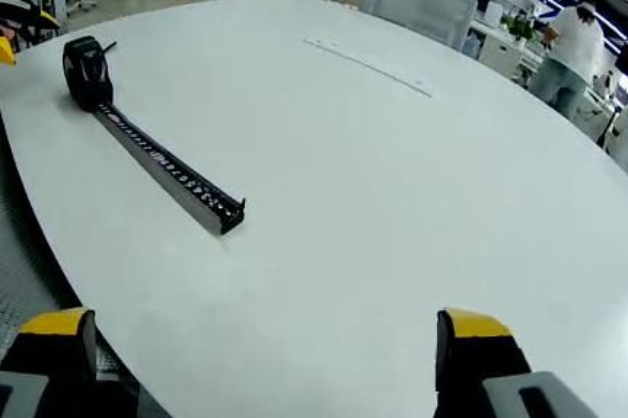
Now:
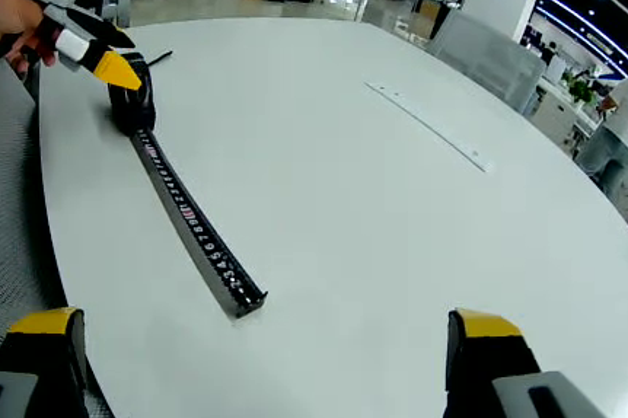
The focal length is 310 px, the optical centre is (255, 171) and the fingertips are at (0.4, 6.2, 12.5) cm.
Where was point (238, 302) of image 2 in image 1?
[221, 217]
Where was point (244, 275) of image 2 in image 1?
[220, 194]
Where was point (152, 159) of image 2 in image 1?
[116, 124]
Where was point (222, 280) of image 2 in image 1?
[201, 202]
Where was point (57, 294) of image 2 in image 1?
[51, 266]
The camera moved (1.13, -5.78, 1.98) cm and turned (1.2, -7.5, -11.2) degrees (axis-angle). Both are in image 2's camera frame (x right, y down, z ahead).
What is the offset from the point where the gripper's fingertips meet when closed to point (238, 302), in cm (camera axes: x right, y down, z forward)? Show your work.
Match in image 1: (221, 217)
Lens distortion: too large to triangulate
Estimated depth ≈ 21.3 cm
Right of the camera ≈ -1.2 cm
Down from the camera ≈ 9.6 cm
From the fingertips = (right, down, depth) − fingertips = (-1.2, 9.6, 21.3) − (0.4, 6.2, 12.5) = (-1.6, 3.4, 8.8) cm
Between the fingers? no
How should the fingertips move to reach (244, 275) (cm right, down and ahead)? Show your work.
Match in image 1: (220, 194)
Lens distortion: small
Corrected for the turn = (220, 194) rotated by (-1.2, 7.5, 11.2) degrees = (256, 197)
Shift in y = 197 − 275 = -78 px
Pixels from centre = 197 − 171 = 26 px
Depth = (focal length × move down − pixels from centre × move ahead) / shift = (310 × (-5.78) − 26 × 1.98) / (-78) = (-1791.8 − 51.48) / (-78) = -1843.28 / (-78) = 23.6 cm
Right of the camera ≈ -0.9 cm
Down from the camera ≈ 8.3 cm
From the fingertips = (right, down, depth) − fingertips = (-0.9, 8.3, 23.6) − (0.4, 6.2, 12.5) = (-1.3, 2.1, 11.1) cm
Between the fingers? no
